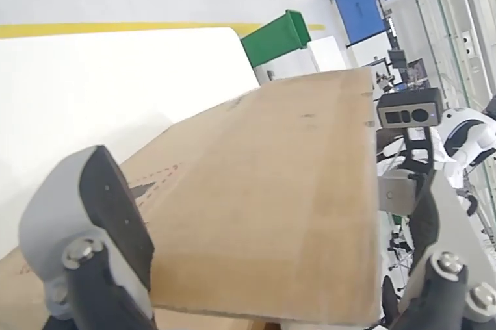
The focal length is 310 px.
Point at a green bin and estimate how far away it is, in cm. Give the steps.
Location: (277, 36)
Endpoints: (269, 22), (283, 55)
Apparent span = √((283 - 269)² + (55 - 22)²) = 36 px
True span ≈ 22.2 cm
Depth = focal length · true span / apparent span = 310 · 22.2 / 36 = 191.2 cm
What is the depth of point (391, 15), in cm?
593.8
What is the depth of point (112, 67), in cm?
37.3
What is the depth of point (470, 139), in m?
1.76
